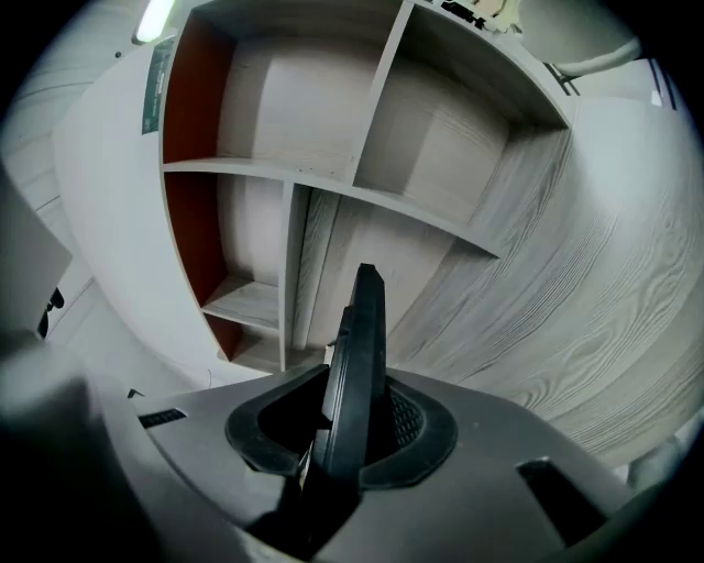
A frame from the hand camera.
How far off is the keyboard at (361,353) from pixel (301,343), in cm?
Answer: ~62.6 cm
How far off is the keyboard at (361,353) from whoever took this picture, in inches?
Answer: ~3.4 in
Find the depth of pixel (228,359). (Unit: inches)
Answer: ~19.6 in
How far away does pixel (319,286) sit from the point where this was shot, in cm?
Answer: ~45.4 cm
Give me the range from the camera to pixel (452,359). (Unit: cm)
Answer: ~27.7 cm
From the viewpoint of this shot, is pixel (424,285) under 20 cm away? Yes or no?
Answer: No
